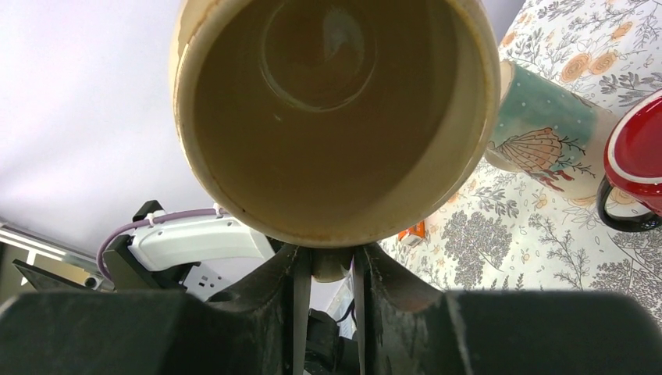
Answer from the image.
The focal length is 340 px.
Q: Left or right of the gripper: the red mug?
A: Right.
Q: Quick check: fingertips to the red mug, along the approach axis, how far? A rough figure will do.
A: Roughly 7 cm ahead of the tips.
